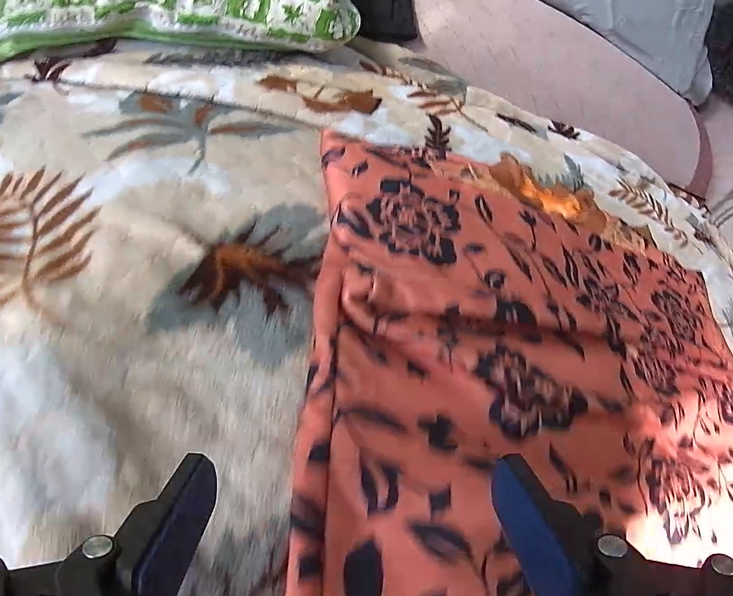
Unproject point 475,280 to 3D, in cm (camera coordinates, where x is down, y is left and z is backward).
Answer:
(-1.2, -6.9, -26.8)

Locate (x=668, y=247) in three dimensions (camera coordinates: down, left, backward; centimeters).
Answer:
(-8.2, -42.2, -49.5)

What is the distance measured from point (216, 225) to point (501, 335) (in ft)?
0.598

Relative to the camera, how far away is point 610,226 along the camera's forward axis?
43.1 cm

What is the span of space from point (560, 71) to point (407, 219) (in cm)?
48.6

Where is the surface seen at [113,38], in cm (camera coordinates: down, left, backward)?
(-29.8, 27.3, -35.4)

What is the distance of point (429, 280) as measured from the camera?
0.244 metres

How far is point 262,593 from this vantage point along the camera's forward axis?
12.9 cm

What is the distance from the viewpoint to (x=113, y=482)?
0.131m

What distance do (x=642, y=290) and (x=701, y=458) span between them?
168mm

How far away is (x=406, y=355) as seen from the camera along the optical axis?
21.6cm

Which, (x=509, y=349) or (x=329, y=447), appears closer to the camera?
(x=329, y=447)

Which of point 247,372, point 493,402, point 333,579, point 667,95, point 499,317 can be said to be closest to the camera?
point 333,579

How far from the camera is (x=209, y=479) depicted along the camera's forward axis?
9.8cm

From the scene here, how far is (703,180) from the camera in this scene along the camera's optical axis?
65.0 cm

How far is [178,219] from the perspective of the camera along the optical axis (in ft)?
0.785

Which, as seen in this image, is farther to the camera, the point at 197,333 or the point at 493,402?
the point at 493,402

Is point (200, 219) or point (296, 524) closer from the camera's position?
point (296, 524)

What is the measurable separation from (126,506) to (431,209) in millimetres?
256

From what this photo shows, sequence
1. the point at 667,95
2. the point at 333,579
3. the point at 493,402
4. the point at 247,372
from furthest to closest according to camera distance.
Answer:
the point at 667,95, the point at 493,402, the point at 247,372, the point at 333,579

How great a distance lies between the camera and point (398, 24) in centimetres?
48.1

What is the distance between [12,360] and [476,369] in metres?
0.226

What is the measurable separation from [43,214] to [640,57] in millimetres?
915
